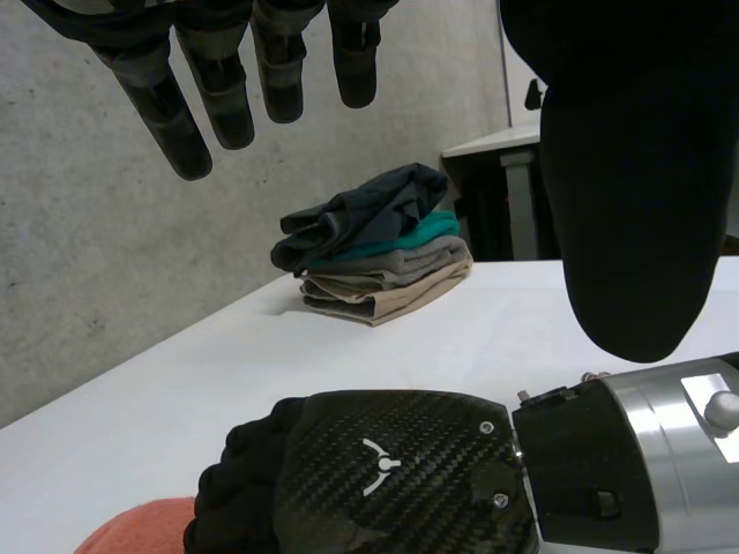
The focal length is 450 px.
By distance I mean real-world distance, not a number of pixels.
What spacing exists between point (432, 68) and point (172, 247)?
1.34 metres

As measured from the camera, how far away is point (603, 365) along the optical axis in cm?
43.5

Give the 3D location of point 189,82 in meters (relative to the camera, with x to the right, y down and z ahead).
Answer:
(-0.327, -0.360, 0.816)

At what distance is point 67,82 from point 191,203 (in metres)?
0.25

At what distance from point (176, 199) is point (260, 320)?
0.27 m

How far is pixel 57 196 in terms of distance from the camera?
0.63 m

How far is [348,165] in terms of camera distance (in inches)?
49.29

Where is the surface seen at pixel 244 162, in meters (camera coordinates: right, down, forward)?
(-0.260, -0.245, 0.932)

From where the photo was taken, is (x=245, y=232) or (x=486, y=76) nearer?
(x=245, y=232)

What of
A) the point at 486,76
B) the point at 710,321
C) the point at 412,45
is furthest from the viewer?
the point at 486,76

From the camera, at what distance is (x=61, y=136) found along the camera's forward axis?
0.64 metres

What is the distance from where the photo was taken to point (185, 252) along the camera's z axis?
811 millimetres

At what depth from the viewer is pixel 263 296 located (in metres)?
0.90

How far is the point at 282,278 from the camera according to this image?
3.275ft

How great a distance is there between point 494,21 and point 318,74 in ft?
5.75

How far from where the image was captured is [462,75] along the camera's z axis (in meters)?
2.02

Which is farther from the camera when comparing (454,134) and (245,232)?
(454,134)

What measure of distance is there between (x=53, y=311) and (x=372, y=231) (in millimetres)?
460

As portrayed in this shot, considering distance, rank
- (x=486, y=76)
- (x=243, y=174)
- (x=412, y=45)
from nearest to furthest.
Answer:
(x=243, y=174), (x=412, y=45), (x=486, y=76)

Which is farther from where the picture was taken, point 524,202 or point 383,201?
point 524,202

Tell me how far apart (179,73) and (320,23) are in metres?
0.50

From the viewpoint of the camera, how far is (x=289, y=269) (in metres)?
0.70

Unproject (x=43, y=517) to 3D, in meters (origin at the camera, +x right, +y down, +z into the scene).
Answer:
(-0.279, 0.202, 0.384)
